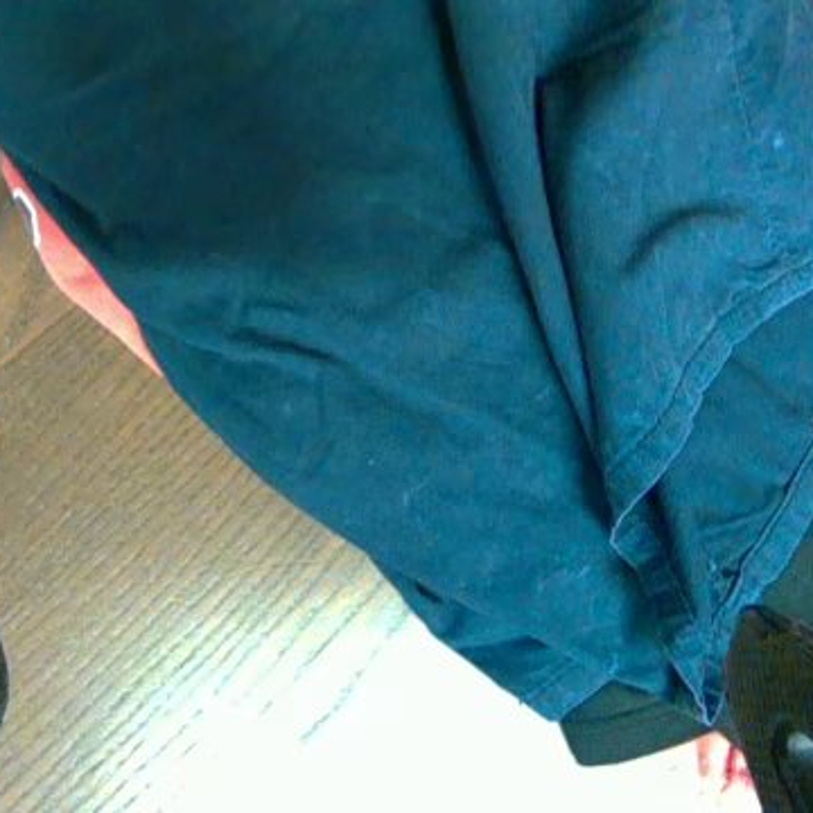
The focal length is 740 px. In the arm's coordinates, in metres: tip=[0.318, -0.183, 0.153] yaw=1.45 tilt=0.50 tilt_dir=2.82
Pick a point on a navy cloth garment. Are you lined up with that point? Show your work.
Navy cloth garment: pixel (525, 247)
Spot straight below the gripper: (309, 531)
Offset right in the picture ≈ 0.060 m
Offset up in the picture ≈ 0.088 m
Picture right, in the arm's axes = (cos(yaw), sin(yaw)) = (cos(1.45), sin(1.45)) = (0.121, 0.993)
Picture up, in the arm's axes = (-sin(yaw), cos(yaw)) = (-0.993, 0.121)
Move = offset right * picture right + offset up * picture up = 0.060 * (0.121, 0.993) + 0.088 * (-0.993, 0.121) = (-0.080, 0.070) m
Goal = tip + move = (0.318, -0.183) + (-0.080, 0.070) = (0.238, -0.113) m
Length of the move = sqrt((-0.080)^2 + 0.070^2) = 0.106 m
Lined up (within 0.02 m)? 0.106 >= 0.02, so no
